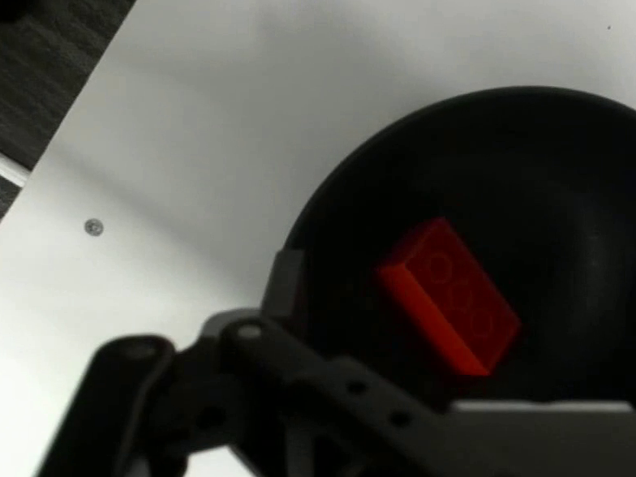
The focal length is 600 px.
depth check: pixel (449, 126) beyond pixel (217, 429)? Answer yes or no.
Yes.
What depth would a depth sensor at the camera report for pixel (554, 197)? Answer in a sentence.
The distance from the camera to pixel (554, 197) comes out to 0.252 meters.
Along the viewing direction, how far away is pixel (90, 156)? Answer in a sentence.
The estimated depth of pixel (90, 156) from the camera is 0.261 meters.
Can you tell how far pixel (401, 64) is from the camera? Tell me briefly.
Along the camera's viewing axis, pixel (401, 64) is 0.248 meters out.
Pixel (432, 260) is how far from the camera? Tell me briefly.
Measured from the camera, pixel (432, 260) is 0.245 meters away.
Depth of pixel (161, 112) from the viewer? Tell me briefly.
Pixel (161, 112) appears at a camera distance of 0.256 meters.
Find the distance between pixel (432, 260) and pixel (401, 64). Answer in a sentence.
A straight line from pixel (432, 260) to pixel (401, 64) would be 0.083 meters long.
